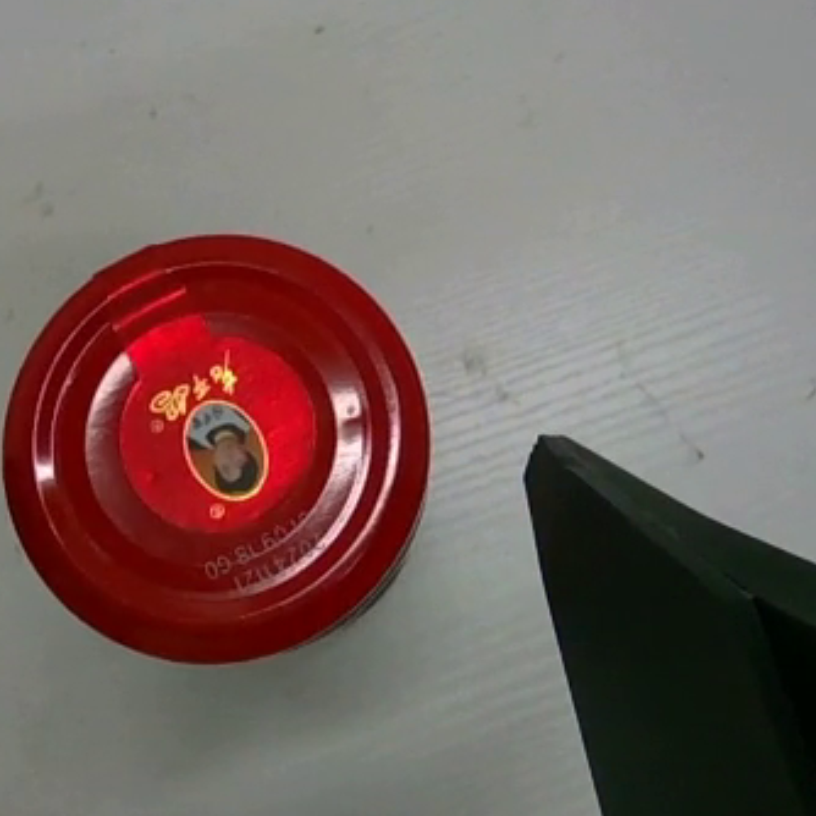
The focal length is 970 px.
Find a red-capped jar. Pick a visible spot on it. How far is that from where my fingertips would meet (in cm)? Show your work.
Where the fingertips would meet: at (250, 465), depth ≈ 14.9 cm
Red-capped jar: at (216, 448), depth ≈ 14.3 cm
Forward = object depth − fingertip depth = 14.3 − 14.9 = -0.6 cm
Right of the fingertips ≈ -0.5 cm
Down from the fingertips ≈ -0.3 cm
Straight-line distance = √(forward² + right² + down²) = √((-0.6)² + (-0.5)² + (-0.3)²) = 0.8 cm
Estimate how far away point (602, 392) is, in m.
0.273
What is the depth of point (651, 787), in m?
0.101
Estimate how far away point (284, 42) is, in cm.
31.5
